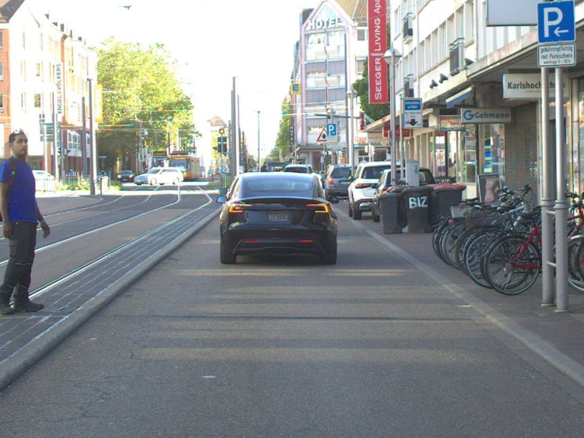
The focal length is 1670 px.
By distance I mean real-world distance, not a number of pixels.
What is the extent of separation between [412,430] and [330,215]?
50.0 feet

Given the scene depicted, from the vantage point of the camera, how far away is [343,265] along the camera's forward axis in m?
25.9

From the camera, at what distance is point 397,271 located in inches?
999

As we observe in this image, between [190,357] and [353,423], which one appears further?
[190,357]

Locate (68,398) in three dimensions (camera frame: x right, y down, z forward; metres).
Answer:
(-1.52, 1.21, 11.39)

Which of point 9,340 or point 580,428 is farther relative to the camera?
point 9,340

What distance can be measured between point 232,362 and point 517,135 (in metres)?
34.2

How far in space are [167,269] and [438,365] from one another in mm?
12148

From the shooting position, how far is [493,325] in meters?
16.7

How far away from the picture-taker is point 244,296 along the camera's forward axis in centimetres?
2032

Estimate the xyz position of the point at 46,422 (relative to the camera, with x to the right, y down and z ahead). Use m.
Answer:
(-1.51, 1.24, 10.31)

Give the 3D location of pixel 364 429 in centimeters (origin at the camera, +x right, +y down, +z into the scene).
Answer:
(43, 125, 1001)

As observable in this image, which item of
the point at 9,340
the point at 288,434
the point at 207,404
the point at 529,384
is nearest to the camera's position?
the point at 288,434

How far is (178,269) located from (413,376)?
12940mm

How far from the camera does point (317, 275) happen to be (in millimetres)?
24249

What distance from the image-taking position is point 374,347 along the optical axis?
14.7 metres

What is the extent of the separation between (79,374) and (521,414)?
12.1ft

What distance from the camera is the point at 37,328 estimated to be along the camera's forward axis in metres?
15.4

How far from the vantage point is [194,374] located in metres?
12.7

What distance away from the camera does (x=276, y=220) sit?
2509 cm

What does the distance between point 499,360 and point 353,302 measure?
5.85 metres

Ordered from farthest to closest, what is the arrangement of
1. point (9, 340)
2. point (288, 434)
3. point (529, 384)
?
point (9, 340) > point (529, 384) > point (288, 434)

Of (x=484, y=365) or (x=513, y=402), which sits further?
(x=484, y=365)
